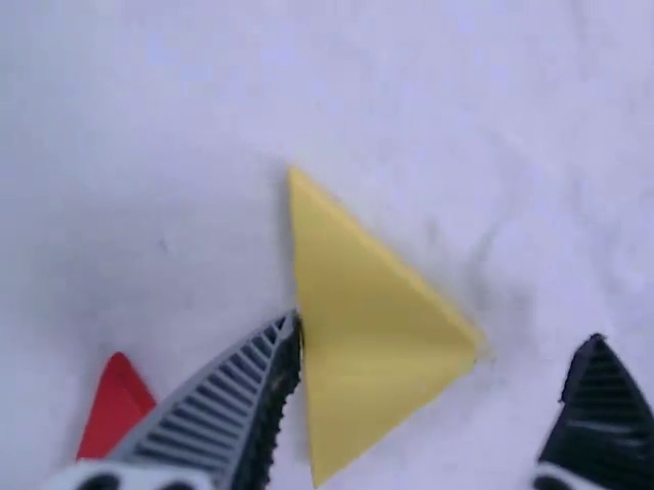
the triangle at 369,346 distance to camera (cm): 12.0
direct distance the triangle at 369,346–the spot at pixel 570,342 (cm): 5.6
the spot at pixel 162,163 observed depth (cm): 11.0
